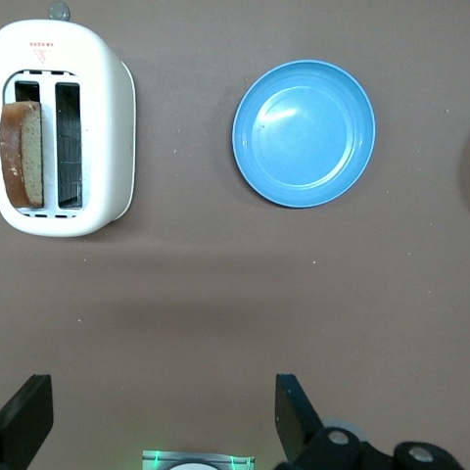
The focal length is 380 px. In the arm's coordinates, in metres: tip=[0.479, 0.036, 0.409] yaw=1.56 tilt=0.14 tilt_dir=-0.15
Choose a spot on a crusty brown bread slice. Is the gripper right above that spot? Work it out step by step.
Crusty brown bread slice: pixel (22, 122)
Spot straight below the gripper: (188, 217)
Error right in the picture ≈ -0.145 m
Error up in the picture ≈ 0.125 m
Picture right, in the arm's axes = (cos(yaw), sin(yaw)) = (cos(1.56), sin(1.56)) = (0.011, 1.000)
Picture up, in the arm's axes = (-sin(yaw), cos(yaw)) = (-1.000, 0.011)
Move = error right · picture right + error up · picture up = -0.145 · (0.011, 1.000) + 0.125 · (-1.000, 0.011) = (-0.127, -0.144) m
Goal = tip + move = (0.479, 0.036) + (-0.127, -0.144) = (0.352, -0.108) m
Distance to move = √((-0.127)² + (-0.144)²) = 0.192 m
Lined up (within 0.02 m)? 0.192 ≥ 0.02, so no
